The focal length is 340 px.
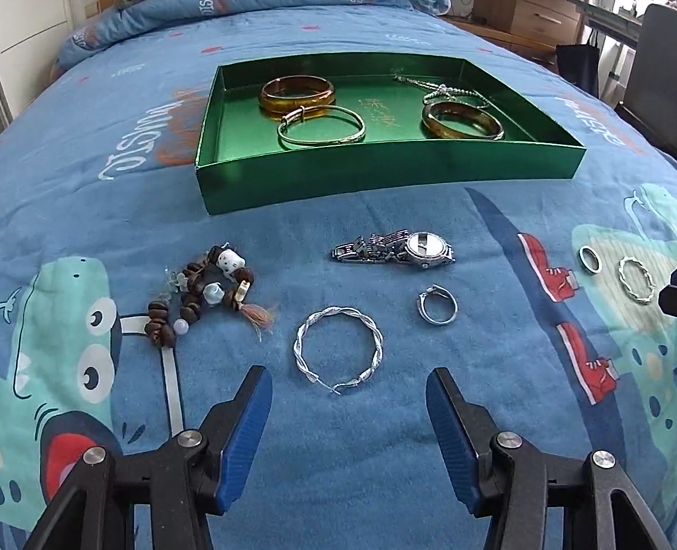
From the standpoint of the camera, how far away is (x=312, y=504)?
0.11 meters

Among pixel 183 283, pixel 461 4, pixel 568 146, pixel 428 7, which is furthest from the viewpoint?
pixel 461 4

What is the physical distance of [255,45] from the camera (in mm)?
488

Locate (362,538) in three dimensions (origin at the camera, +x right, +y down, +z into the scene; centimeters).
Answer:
(0.9, 10.1, 10.1)

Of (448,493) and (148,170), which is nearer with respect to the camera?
(448,493)

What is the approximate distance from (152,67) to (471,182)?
58.4 cm

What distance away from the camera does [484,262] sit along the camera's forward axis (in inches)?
6.97

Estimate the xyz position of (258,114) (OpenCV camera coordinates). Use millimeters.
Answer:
(-74, -147, 279)

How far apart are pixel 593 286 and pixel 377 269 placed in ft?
0.47

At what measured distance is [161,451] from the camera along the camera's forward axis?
0.07 meters

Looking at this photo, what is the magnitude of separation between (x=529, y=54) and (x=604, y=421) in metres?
1.93

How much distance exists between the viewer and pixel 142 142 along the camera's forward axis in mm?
262

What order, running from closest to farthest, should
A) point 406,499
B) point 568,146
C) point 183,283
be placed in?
point 406,499 → point 183,283 → point 568,146

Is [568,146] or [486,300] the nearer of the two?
[486,300]

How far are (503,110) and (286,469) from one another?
1.238 ft

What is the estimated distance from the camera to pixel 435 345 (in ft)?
0.49

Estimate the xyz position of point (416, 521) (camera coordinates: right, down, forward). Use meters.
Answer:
(0.030, 0.096, 0.105)

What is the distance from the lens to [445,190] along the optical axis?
21.0cm

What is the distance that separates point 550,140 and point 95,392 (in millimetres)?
391

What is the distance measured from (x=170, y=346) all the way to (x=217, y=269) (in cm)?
4.8

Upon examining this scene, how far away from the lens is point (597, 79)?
44.95 inches

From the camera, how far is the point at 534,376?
0.453ft

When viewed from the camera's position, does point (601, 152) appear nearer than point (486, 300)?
No
